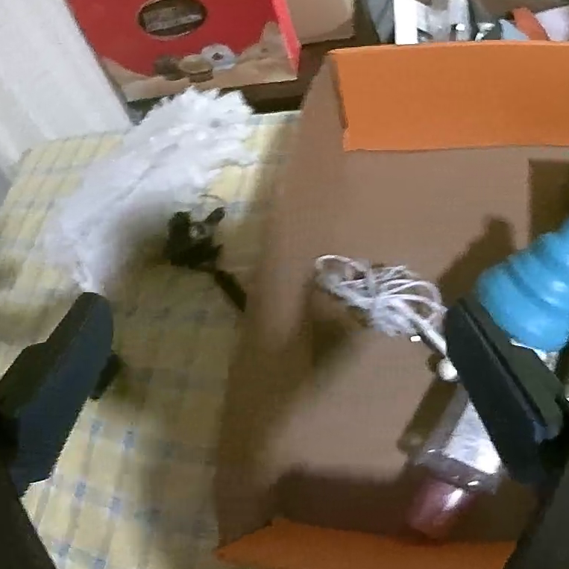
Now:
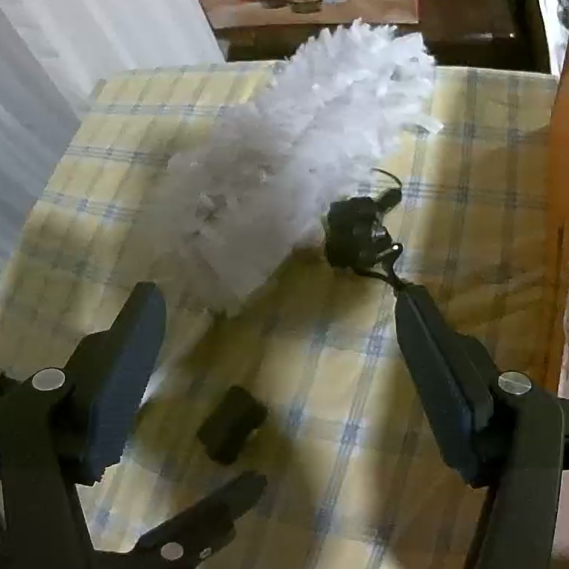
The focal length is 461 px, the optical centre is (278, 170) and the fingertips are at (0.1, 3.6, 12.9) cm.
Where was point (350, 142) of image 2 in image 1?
[178, 177]
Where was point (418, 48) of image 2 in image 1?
[235, 103]
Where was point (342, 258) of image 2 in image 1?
[180, 259]
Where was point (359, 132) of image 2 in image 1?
[185, 168]
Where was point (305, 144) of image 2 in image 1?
[145, 181]
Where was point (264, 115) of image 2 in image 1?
[116, 165]
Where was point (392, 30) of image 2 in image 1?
[218, 92]
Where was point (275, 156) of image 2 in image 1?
[124, 193]
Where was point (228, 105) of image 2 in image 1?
[100, 161]
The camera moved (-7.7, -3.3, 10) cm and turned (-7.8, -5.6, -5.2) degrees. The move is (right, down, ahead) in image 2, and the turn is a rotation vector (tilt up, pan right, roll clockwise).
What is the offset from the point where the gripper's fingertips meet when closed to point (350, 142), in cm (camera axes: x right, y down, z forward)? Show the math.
Match in image 1: (178, 177)
Lens distortion: small
Without the rotation = (178, 177) rotated by (7.8, 5.6, 5.2) degrees = (226, 107)
Disparity in x = 226 - 350 = -124 px
Pixels from centre = 226 - 278 = -52 px
Depth = (focal length · move right - pixels from centre · move ahead) / disparity = (461 · (-7.7) - (-52) · 10) / (-124) = (-3549.7 - (-520)) / (-124) = -3029.7 / (-124) = 24.4 cm
Right of the camera = (x - centre x) · depth / focal length = (350 - 278) · 24.4 / 461 = 3.8 cm
Down from the camera = (y - centre y) · depth / focal length = (142 - 170) · 24.4 / 461 = -1.5 cm
Offset = (right, down, depth) - fingertips = (3.8, -1.5, 24.4) - (0.1, 3.6, 12.9) = (3.7, -5.1, 11.5) cm
Between the fingers? no
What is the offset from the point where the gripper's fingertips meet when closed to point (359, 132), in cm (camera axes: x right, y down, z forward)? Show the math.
Match in image 1: (185, 168)
Lens distortion: small
Without the rotation = (185, 168) rotated by (7.8, 5.6, 5.2) degrees = (234, 99)
Disparity in x = 234 - 359 = -125 px
Pixels from centre = 234 - 278 = -44 px
Depth = (focal length · move right - pixels from centre · move ahead) / disparity = (461 · (-7.7) - (-44) · 10) / (-125) = (-3549.7 - (-440)) / (-125) = -3109.7 / (-125) = 24.9 cm
Right of the camera = (x - centre x) · depth / focal length = (359 - 278) · 24.9 / 461 = 4.4 cm
Down from the camera = (y - centre y) · depth / focal length = (132 - 170) · 24.9 / 461 = -2.1 cm
Offset = (right, down, depth) - fingertips = (4.4, -2.1, 24.9) - (0.1, 3.6, 12.9) = (4.3, -5.7, 12.0) cm
Between the fingers? no
